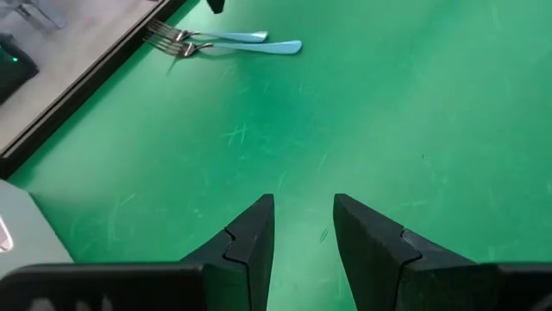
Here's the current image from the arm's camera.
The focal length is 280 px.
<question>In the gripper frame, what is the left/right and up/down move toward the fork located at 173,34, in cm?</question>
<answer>left: 15.9 and up: 8.6</answer>
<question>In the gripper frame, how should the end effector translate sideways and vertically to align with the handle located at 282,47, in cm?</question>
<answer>left: 0.7 and up: 6.5</answer>
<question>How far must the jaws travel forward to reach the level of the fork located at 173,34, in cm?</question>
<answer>33.0</answer>
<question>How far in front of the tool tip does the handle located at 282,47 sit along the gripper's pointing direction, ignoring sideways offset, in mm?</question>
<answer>252</answer>
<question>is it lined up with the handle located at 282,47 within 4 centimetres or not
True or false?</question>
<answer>False</answer>
